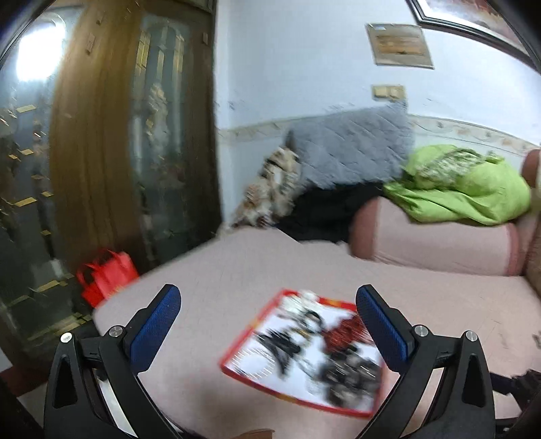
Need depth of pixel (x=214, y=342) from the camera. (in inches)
14.1
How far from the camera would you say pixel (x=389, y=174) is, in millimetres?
745
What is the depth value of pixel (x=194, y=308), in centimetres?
46.5
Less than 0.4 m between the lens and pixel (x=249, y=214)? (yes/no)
No
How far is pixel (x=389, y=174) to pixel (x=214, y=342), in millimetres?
852
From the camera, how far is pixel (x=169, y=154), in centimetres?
97.3
